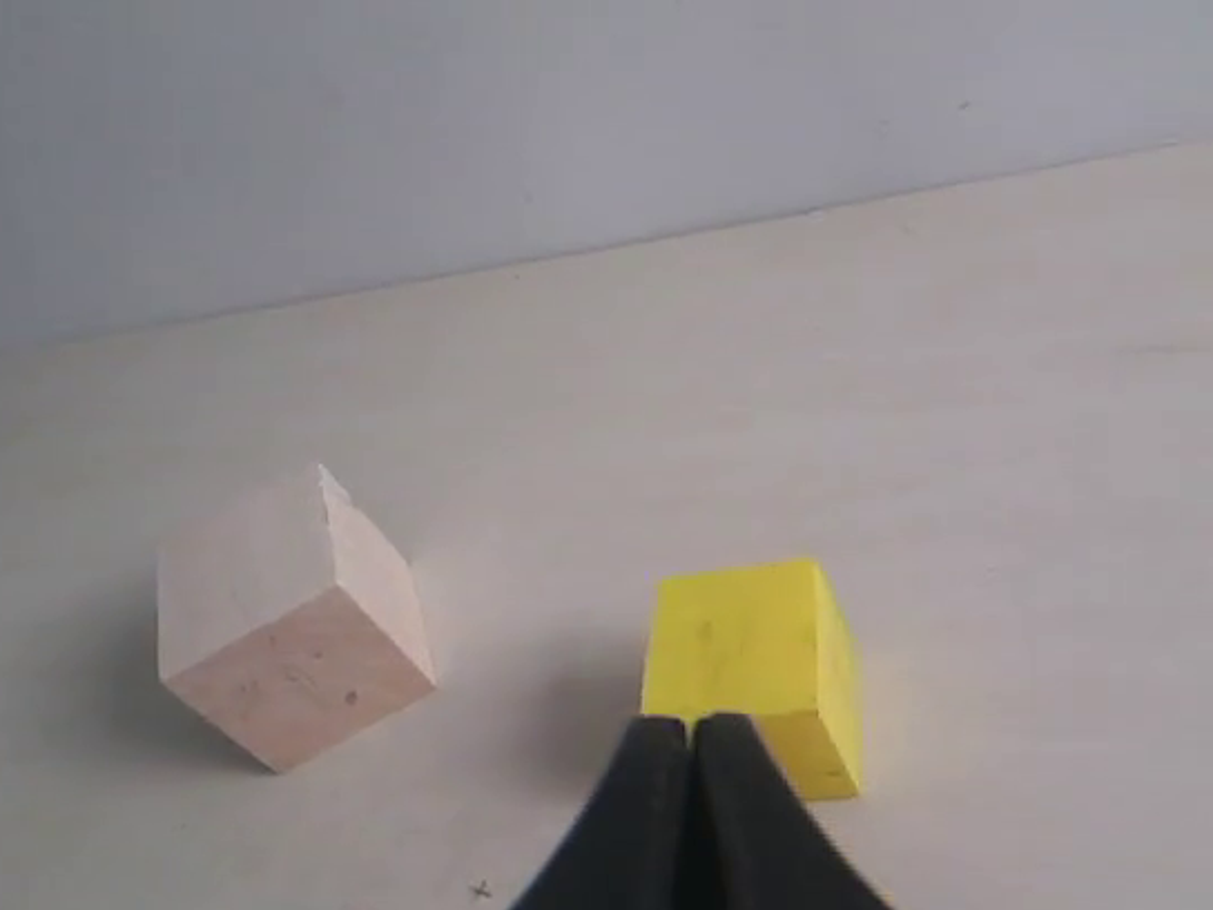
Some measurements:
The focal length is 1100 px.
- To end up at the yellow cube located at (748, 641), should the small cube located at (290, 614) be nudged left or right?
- right
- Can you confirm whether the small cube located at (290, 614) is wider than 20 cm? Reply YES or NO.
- NO
